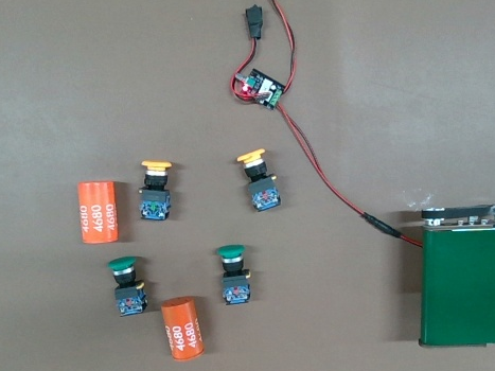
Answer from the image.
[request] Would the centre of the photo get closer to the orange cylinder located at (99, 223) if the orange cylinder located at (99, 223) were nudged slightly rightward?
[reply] Yes.
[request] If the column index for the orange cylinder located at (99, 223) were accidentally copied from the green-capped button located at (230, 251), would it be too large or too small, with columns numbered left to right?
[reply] Too large.
